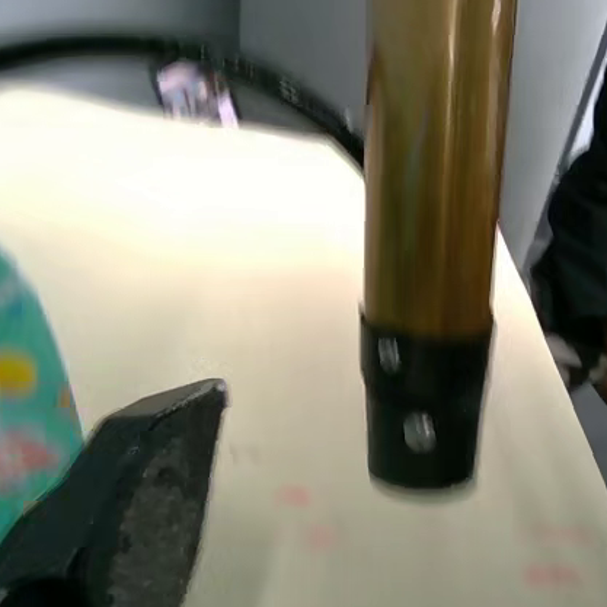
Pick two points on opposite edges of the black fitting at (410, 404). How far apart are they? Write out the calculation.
Physical size ≈ 2.0 cm
Edge pixels: (368, 401), (481, 411)
Size in the image = sqrt((481 - 368)^2 + (411 - 401)^2) = 113 px
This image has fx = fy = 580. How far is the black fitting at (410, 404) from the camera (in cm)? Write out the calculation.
Depth = focal length * physical size / size in the image = 580 * 2.0 / 113 = 10.3 cm
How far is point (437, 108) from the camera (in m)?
0.08
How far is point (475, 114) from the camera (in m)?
0.08
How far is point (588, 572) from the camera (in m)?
0.20
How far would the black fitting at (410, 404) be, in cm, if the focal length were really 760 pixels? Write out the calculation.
Depth = focal length * physical size / size in the image = 760 * 2.0 / 113 = 13.5 cm
